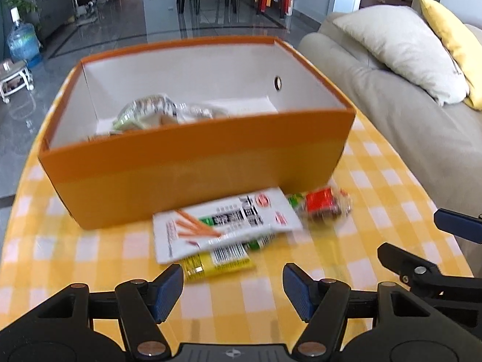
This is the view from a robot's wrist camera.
Query: Determine which object is narrower in real life: the orange box at (285,135) or the white packet at (189,231).
Options: the orange box | the white packet
Result: the white packet
Query: To be placed on the orange box at (285,135), does the yellow packet at (220,261) have to go down or up in the frame?
Options: down | up
Result: up
Query: In the image, to move the white packet at (189,231) to the orange box at (285,135), is the direction down or up?
Options: up | down
Result: up
